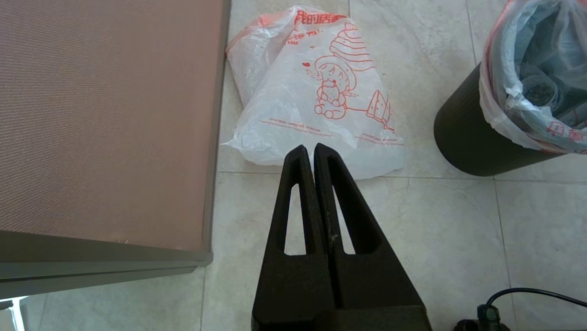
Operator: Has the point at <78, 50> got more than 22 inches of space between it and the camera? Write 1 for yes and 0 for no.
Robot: 0
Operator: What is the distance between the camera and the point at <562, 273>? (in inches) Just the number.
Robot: 26.8
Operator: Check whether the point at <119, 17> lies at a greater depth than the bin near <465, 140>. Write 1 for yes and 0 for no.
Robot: 0
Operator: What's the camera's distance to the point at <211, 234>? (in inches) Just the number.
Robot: 25.7
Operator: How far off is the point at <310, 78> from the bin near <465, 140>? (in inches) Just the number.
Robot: 12.6
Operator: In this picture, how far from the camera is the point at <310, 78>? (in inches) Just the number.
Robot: 25.1
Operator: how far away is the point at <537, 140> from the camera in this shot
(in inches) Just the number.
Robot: 18.7
